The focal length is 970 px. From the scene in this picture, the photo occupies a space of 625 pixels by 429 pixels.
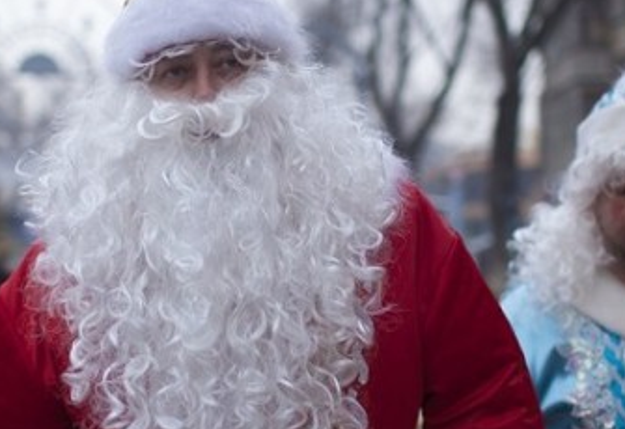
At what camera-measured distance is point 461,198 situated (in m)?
42.8

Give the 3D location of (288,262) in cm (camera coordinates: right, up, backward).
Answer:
(-4, -9, -176)

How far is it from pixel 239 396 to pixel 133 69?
0.71m

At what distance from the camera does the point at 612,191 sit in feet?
8.30

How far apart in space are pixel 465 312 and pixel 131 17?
0.88 metres

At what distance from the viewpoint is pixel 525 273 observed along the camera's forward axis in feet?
8.78

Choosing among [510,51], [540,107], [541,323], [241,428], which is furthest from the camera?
[540,107]

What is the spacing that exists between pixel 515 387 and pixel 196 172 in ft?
2.29

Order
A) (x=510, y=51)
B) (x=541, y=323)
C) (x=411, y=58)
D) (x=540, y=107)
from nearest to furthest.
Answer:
(x=541, y=323), (x=510, y=51), (x=411, y=58), (x=540, y=107)

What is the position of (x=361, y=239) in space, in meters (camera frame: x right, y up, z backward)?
(0.09, -0.05, -1.79)

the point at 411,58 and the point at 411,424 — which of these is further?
the point at 411,58

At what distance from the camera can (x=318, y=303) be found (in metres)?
1.75

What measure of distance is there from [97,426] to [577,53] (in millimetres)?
22314

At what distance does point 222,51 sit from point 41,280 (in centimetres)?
57

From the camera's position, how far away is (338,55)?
20349mm

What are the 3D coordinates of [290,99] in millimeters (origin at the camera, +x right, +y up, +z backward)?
(-45, 226, -1904)

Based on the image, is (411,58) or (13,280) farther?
(411,58)

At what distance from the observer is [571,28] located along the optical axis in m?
23.1

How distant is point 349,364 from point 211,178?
0.43 meters

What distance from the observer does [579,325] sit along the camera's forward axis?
245 cm

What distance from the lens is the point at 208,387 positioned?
1674 millimetres

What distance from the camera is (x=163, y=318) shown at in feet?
5.66

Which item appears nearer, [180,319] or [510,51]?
[180,319]
